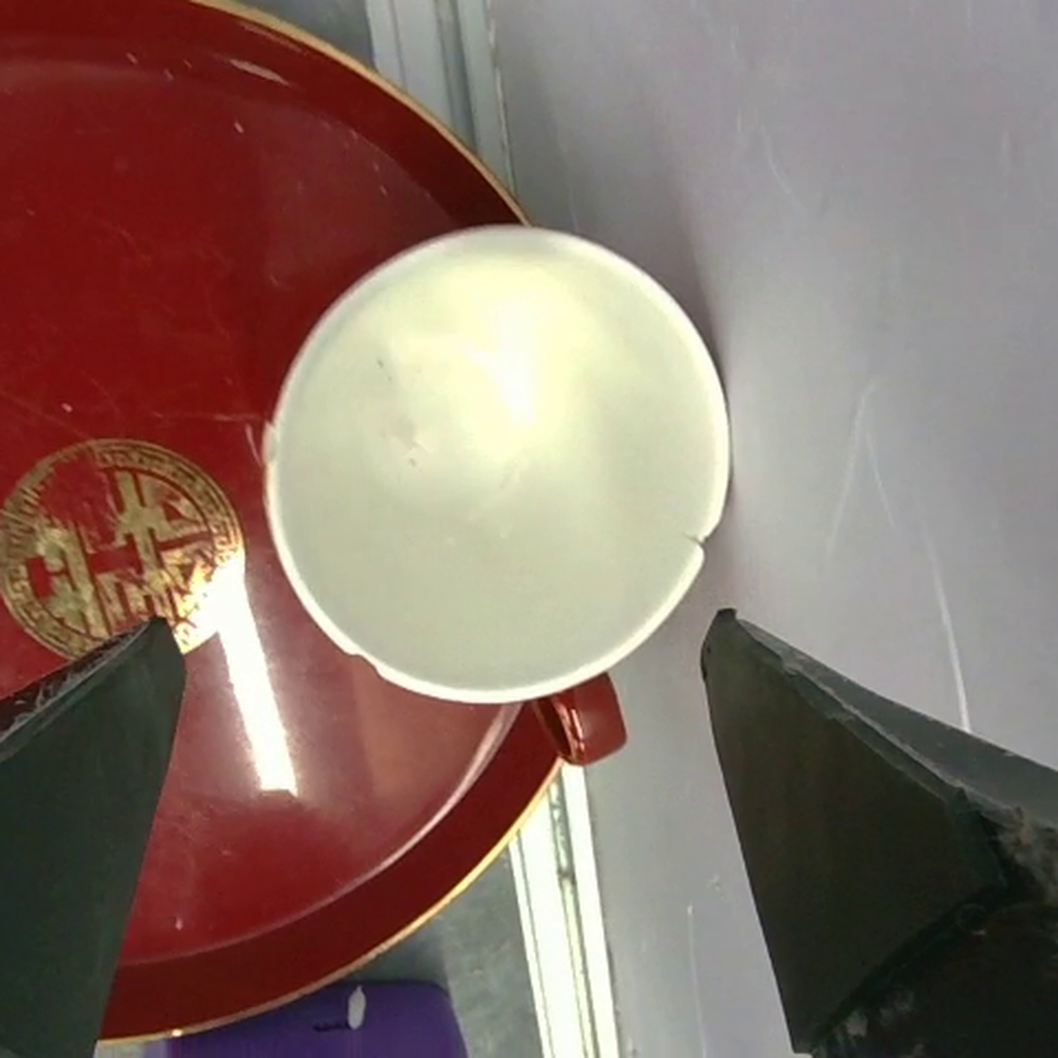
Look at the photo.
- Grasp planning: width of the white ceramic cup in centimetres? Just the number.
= 10.8
